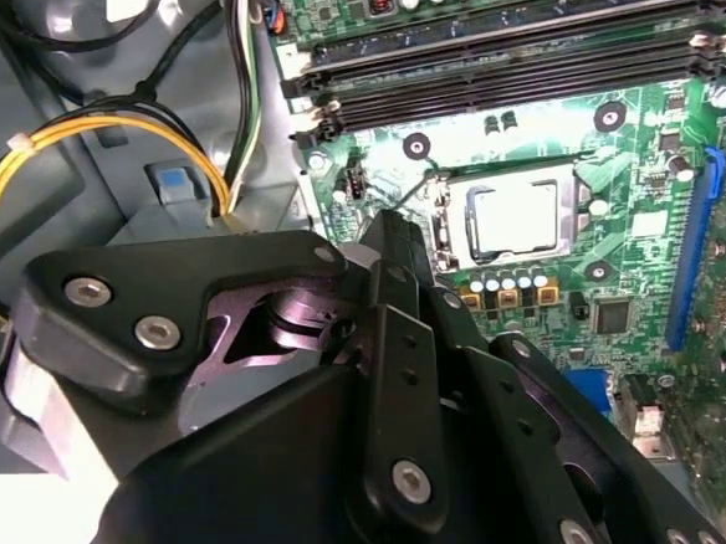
From this vantage point, how far off is the cpu at pixel x=515, y=217? (in centimetres)
Answer: 21.6 cm.
Please verify whether the lens is less than 10 cm from the surface at x=173, y=452.
Answer: Yep.
For this image, determine the depth of the surface at x=376, y=108. (in centimetres)
Answer: 19.5 cm.
